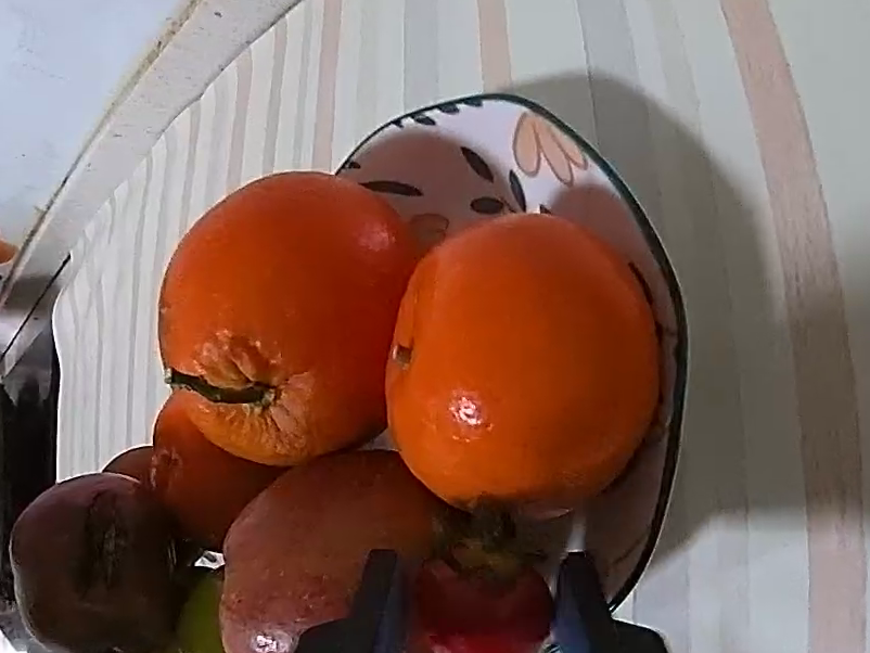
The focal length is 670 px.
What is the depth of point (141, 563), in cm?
17.4
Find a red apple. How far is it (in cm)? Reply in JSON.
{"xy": [484, 625], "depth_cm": 11.0}
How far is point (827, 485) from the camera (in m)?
0.13
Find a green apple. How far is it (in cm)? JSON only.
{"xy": [201, 625], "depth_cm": 17.7}
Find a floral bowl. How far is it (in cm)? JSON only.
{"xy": [455, 165], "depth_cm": 18.1}
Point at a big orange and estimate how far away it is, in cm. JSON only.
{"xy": [285, 283], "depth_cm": 13.7}
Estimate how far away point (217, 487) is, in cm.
19.2
